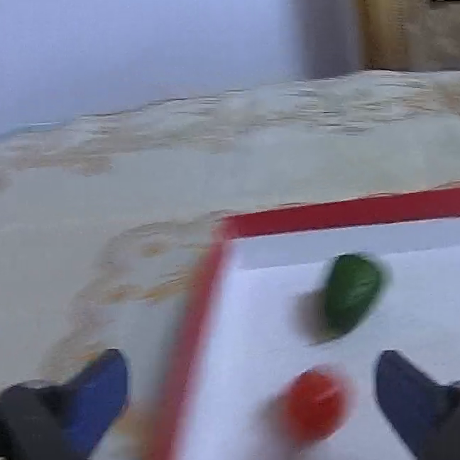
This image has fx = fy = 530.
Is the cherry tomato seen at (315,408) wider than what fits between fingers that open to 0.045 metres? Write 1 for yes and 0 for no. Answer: 0
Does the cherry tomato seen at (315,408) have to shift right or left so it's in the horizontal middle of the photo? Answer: left
